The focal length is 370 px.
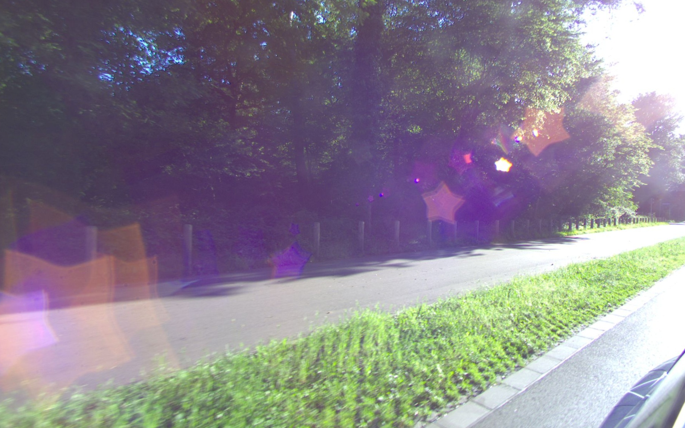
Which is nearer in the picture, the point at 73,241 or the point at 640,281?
the point at 73,241

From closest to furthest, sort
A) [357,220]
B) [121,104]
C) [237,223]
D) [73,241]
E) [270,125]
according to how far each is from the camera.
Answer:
[73,241] < [121,104] < [237,223] < [357,220] < [270,125]

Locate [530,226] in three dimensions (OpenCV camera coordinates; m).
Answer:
(9.95, 0.64, 19.93)

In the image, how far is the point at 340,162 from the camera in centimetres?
1605

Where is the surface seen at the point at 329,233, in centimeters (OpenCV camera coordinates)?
(-39, 57, 1138)

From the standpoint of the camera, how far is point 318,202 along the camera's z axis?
24.7m

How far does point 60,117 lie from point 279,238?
17.4 ft

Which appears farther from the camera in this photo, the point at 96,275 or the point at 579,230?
the point at 579,230

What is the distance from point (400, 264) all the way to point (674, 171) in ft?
241

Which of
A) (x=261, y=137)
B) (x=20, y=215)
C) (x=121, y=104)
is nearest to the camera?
(x=20, y=215)

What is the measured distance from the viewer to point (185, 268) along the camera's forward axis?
23.9ft

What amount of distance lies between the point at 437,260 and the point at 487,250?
126 inches

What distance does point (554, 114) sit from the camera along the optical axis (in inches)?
786

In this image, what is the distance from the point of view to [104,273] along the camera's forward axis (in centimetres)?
653

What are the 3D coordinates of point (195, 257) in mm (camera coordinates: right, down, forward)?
(-3151, 895, 8015)

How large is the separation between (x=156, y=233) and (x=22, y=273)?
8.33ft

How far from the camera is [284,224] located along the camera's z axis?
10.4 m

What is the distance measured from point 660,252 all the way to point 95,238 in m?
16.8

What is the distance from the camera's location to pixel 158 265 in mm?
7174

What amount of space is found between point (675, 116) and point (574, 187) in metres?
50.8

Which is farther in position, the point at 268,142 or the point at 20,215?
the point at 268,142

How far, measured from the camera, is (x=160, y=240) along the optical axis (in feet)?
26.8

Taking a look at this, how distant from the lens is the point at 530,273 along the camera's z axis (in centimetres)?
812
